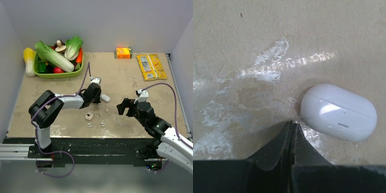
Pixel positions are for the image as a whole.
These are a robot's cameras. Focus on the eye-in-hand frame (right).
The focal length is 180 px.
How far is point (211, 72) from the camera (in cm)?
13.4
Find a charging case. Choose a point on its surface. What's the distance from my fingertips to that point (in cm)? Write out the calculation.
Where the fingertips would meet: pixel (292, 127), depth ~ 14.8 cm
Charging case: pixel (338, 112), depth ~ 13.7 cm
Ahead = object depth - fingertip depth = 13.7 - 14.8 = -1.1 cm
Right of the fingertips ~ 3.6 cm
Down from the fingertips ~ -1.3 cm
Total distance = sqrt(ahead**2 + right**2 + down**2) = sqrt((-1.1)**2 + 3.6**2 + (-1.3)**2) = 4.0 cm
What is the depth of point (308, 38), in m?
0.15
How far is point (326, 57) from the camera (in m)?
0.16
